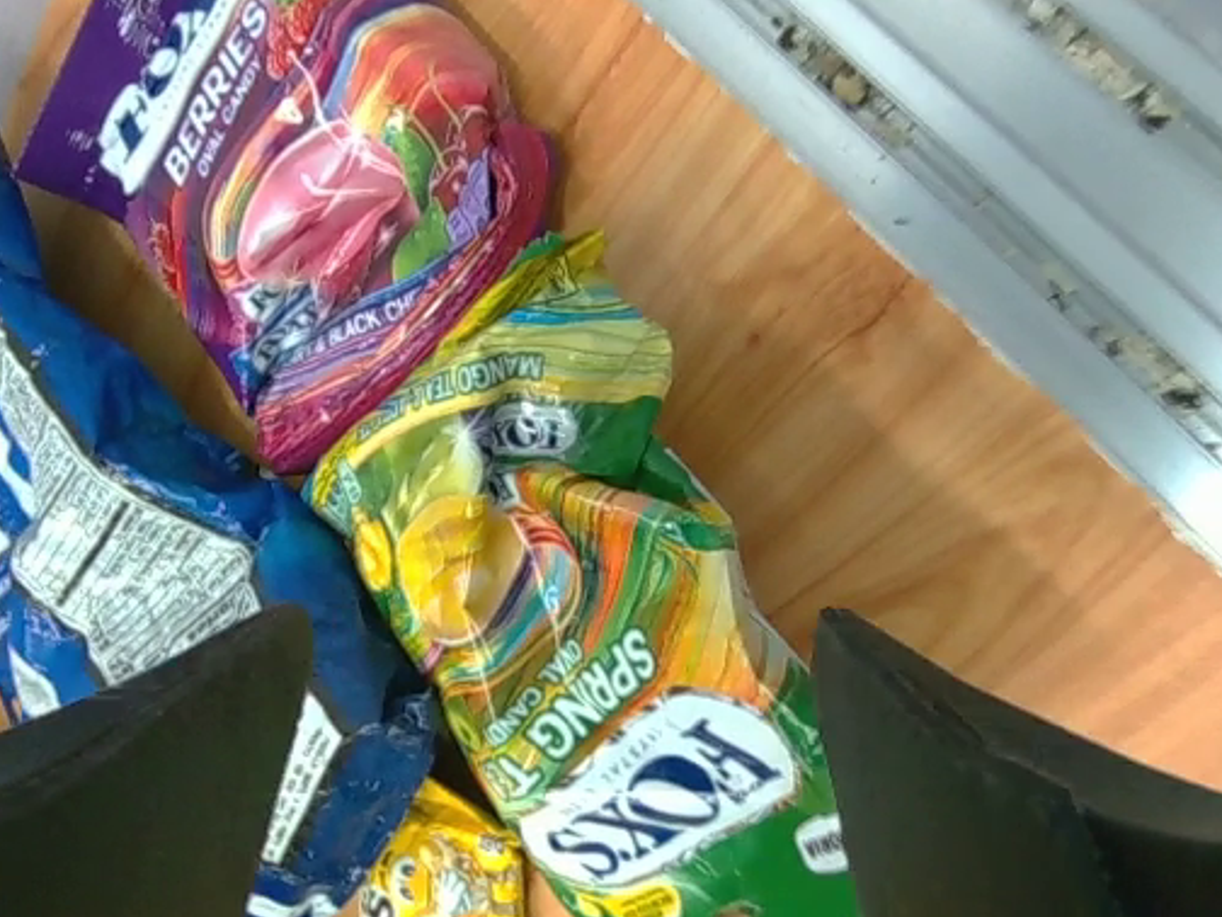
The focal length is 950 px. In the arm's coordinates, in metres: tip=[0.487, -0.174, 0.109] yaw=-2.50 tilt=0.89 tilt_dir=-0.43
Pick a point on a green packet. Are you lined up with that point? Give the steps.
Green packet: pixel (551, 566)
Going straight down, the gripper lands at: (664, 587)
Error right in the picture ≈ -0.028 m
Error up in the picture ≈ 0.001 m
Picture right, in the arm's axes = (cos(yaw), sin(yaw)) = (cos(-2.50), sin(-2.50)) = (-0.801, -0.598)
Picture up, in the arm's axes = (-sin(yaw), cos(yaw)) = (0.598, -0.801)
Move = error right × picture right + error up × picture up = -0.028 × (-0.801, -0.598) + 0.001 × (0.598, -0.801) = (0.023, 0.016) m
Goal = tip + move = (0.487, -0.174) + (0.023, 0.016) = (0.510, -0.158) m
Length of the move = √(0.023² + 0.016²) = 0.028 m
Lined up (within 0.02 m)? 0.028 ≥ 0.02, so no
